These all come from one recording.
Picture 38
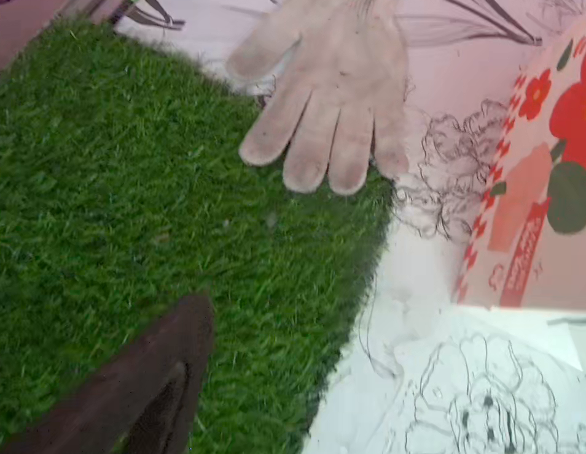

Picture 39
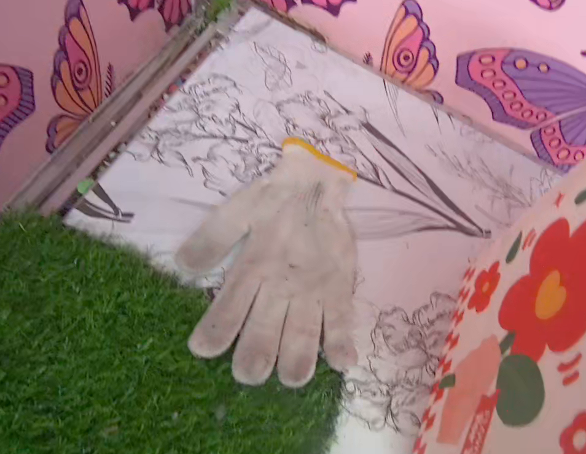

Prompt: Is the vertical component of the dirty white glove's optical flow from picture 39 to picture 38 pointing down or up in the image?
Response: up

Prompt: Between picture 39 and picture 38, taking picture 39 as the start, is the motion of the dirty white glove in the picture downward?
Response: no

